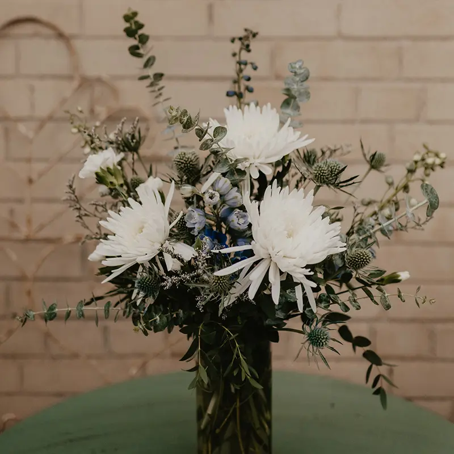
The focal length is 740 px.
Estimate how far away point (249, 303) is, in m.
0.810
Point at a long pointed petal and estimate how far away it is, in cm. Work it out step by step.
Location: (236, 266)
Edges: (214, 275), (259, 257)
Size in the image = sqrt((259 - 214)**2 + (275 - 257)**2) = 48 px
Physical size ~ 5.0 cm
Distance = focal length * physical size / size in the image = 740 * 5.0 / 48 = 77.1 cm
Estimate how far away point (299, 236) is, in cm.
75.6
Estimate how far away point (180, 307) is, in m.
0.822
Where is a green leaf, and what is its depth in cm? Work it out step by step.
Location: (336, 318)
Edges: (323, 317), (350, 318)
Size in the image = sqrt((350 - 323)**2 + (318 - 317)**2) = 27 px
Physical size ~ 3.0 cm
Distance = focal length * physical size / size in the image = 740 * 3.0 / 27 = 82.2 cm
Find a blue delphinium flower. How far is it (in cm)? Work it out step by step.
Location: (213, 239)
Edges: (198, 235), (226, 243)
Size in the image = sqrt((226 - 198)**2 + (243 - 235)**2) = 29 px
Physical size ~ 3.2 cm
Distance = focal length * physical size / size in the image = 740 * 3.2 / 29 = 81.7 cm
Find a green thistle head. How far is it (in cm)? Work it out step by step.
Location: (326, 172)
Edges: (313, 179), (341, 164)
Size in the image = sqrt((341 - 313)**2 + (179 - 164)**2) = 32 px
Physical size ~ 3.6 cm
Distance = focal length * physical size / size in the image = 740 * 3.6 / 32 = 83.2 cm
